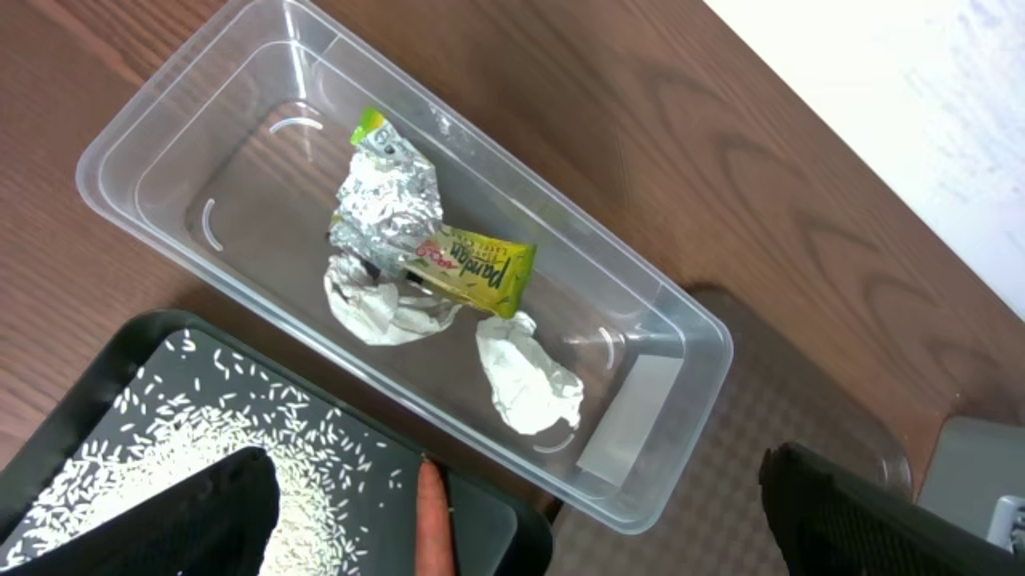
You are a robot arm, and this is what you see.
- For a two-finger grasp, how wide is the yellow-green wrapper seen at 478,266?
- 6.8 cm
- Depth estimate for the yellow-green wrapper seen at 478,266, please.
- 32.2 cm
